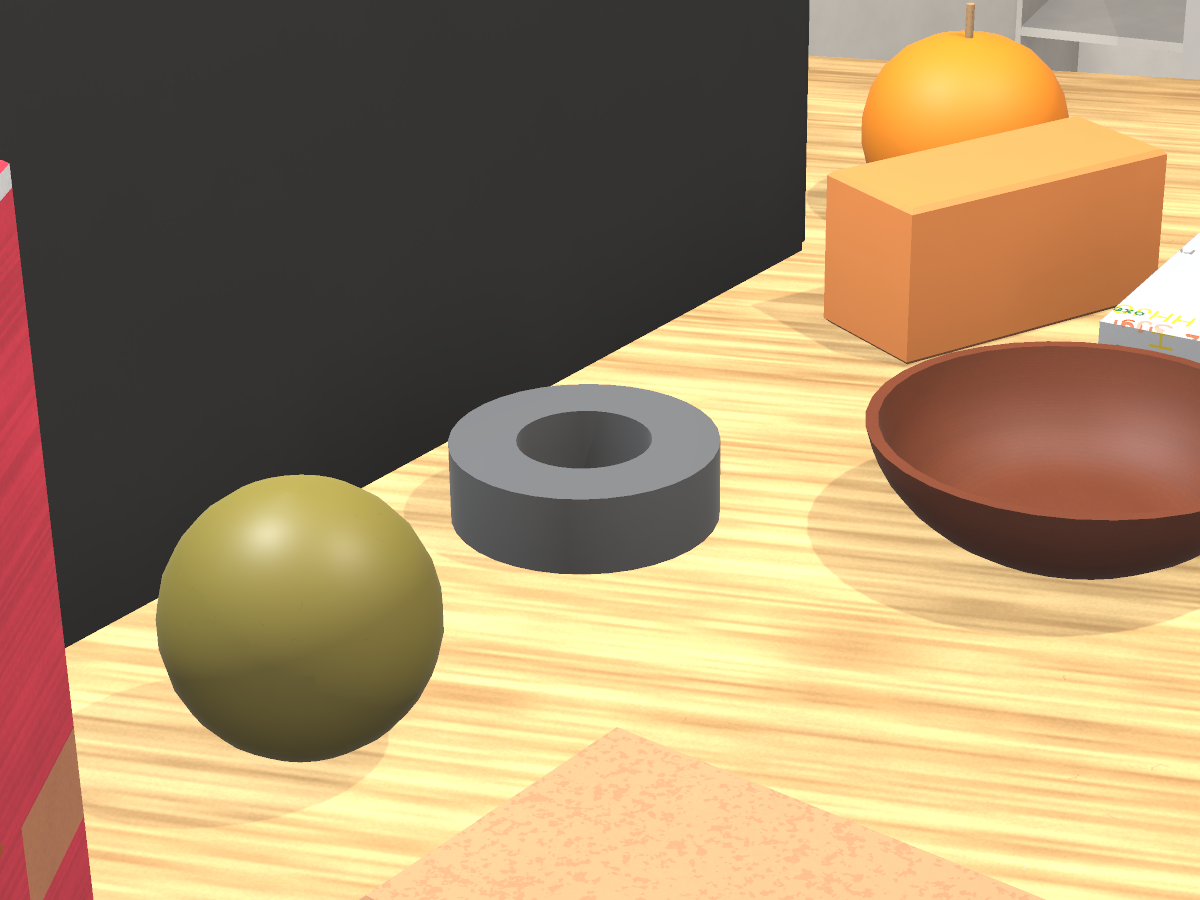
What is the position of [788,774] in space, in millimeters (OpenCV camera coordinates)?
(37, 64, 525)

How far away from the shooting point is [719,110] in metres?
0.731

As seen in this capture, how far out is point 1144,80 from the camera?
3.053 ft

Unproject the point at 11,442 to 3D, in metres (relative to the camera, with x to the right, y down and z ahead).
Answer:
(-0.085, -0.001, 0.383)

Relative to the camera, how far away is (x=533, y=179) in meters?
0.670

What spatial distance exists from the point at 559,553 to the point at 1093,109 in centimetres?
37.6

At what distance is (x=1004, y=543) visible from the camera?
0.575 meters

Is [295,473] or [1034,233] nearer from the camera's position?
[295,473]

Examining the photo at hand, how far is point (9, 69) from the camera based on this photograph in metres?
0.522

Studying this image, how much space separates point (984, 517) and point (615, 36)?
182 mm

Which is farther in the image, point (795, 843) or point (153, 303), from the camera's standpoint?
point (153, 303)

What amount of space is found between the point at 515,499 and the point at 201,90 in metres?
0.115

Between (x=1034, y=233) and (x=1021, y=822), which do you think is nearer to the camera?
(x=1021, y=822)

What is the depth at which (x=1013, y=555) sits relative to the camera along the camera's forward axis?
57.8cm

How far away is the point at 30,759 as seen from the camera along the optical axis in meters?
0.396

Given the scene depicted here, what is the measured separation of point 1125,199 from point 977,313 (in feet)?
0.180

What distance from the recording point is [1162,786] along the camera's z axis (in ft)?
1.704
